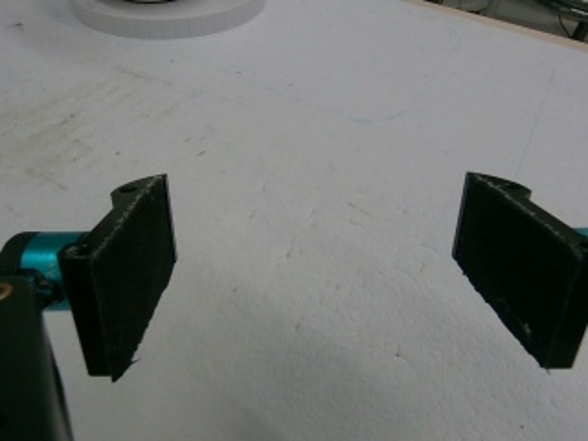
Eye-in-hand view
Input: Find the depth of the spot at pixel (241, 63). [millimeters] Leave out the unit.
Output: 280
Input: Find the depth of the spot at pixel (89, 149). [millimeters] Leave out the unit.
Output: 210
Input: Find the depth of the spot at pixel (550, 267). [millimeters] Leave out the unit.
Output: 78
